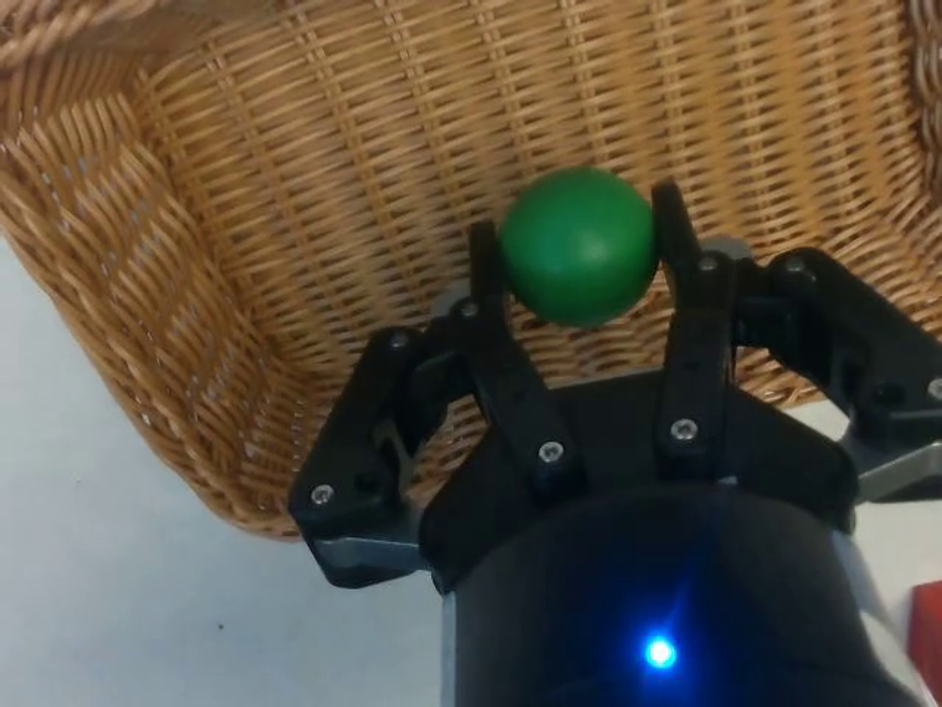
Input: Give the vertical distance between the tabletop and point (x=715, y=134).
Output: 0.017 m
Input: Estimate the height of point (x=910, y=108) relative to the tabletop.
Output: 0.015 m
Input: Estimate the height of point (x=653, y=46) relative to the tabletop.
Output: 0.016 m
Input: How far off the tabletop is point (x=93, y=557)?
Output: 0.000 m
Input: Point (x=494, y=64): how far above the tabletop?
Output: 0.017 m
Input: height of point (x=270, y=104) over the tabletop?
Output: 0.019 m
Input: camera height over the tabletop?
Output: 0.300 m
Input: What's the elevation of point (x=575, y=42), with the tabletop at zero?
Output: 0.017 m
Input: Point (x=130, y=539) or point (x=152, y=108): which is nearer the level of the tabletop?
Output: Point (x=130, y=539)
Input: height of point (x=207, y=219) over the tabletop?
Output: 0.020 m
